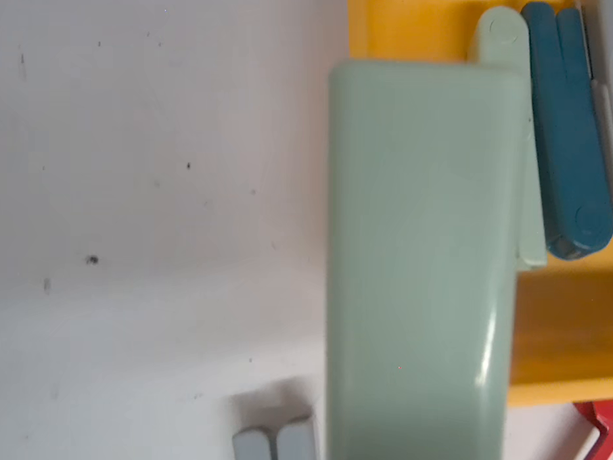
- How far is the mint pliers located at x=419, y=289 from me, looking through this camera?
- 6.4 cm
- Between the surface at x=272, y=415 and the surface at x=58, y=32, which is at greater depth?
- the surface at x=58, y=32
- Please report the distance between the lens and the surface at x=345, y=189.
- 6.6 cm
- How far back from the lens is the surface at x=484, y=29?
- 24.2 cm
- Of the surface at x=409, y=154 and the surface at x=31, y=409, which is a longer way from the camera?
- the surface at x=31, y=409
